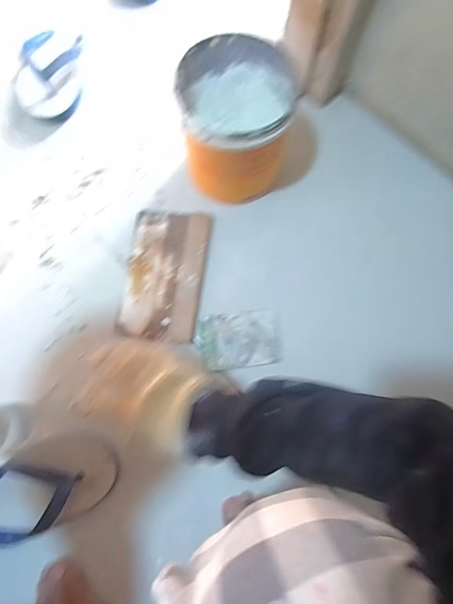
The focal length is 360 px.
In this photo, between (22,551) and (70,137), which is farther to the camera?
(70,137)

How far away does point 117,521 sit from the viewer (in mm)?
453

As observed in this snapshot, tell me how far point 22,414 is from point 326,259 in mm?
506

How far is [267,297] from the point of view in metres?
0.573

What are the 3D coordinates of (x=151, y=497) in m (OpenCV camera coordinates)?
(-0.095, 0.250, 0.455)

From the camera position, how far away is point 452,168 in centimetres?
56.1

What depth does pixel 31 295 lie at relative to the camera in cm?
53.5

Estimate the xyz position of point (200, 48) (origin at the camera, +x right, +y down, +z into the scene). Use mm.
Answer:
(-33, -322, 452)

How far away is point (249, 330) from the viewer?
0.522 meters

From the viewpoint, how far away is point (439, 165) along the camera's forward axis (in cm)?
57.8

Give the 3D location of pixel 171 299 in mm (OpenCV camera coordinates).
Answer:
(-81, -4, 522)

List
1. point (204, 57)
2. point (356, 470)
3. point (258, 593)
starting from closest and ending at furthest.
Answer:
point (258, 593), point (356, 470), point (204, 57)

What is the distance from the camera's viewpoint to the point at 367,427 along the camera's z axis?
11.05 inches

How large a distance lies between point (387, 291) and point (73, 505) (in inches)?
21.31

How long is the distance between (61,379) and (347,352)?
41.6 cm

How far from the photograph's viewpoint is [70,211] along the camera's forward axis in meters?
0.561

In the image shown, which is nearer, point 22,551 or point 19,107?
point 22,551

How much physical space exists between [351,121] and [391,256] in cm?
24.9

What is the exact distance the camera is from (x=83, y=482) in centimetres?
47.0

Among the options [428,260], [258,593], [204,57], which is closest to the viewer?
[258,593]

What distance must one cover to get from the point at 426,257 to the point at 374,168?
0.580 ft

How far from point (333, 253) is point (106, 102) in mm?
454
